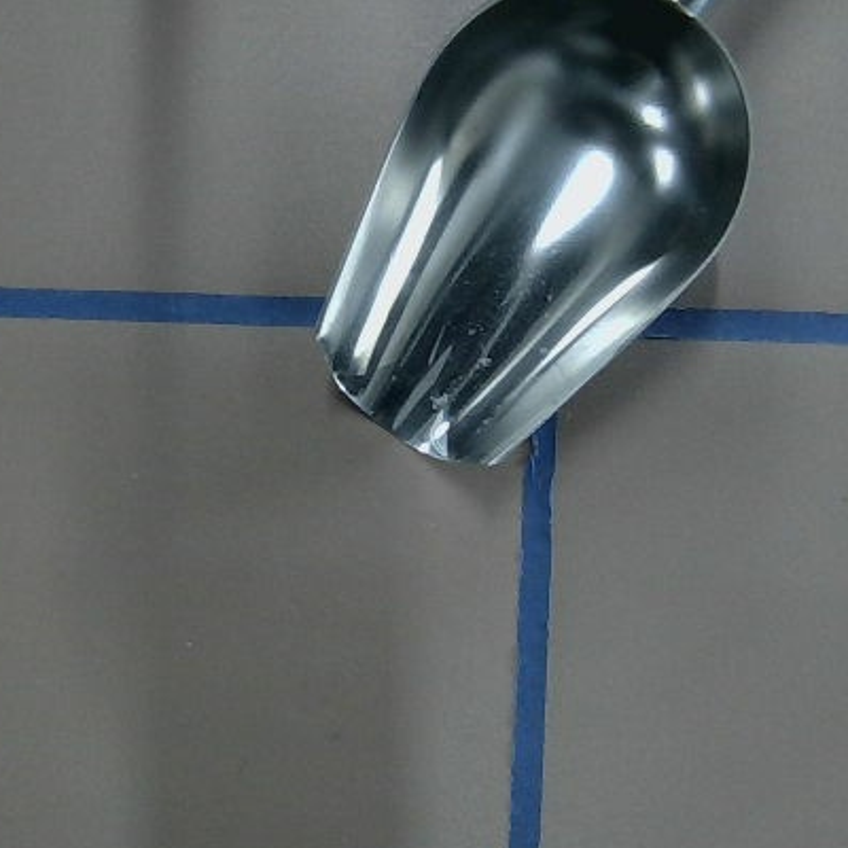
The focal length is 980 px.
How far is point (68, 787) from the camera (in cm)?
32.7
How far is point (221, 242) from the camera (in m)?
0.33
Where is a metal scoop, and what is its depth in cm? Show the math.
Location: (558, 191)
Endpoints: (420, 91), (724, 231)
Apparent size = sqrt((724 - 420)^2 + (231 - 91)^2) = 335 px
Real size: about 9.6 cm
Distance = focal length * real size / apparent size = 980 * 9.6 / 335 = 28.1 cm
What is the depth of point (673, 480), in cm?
31.3
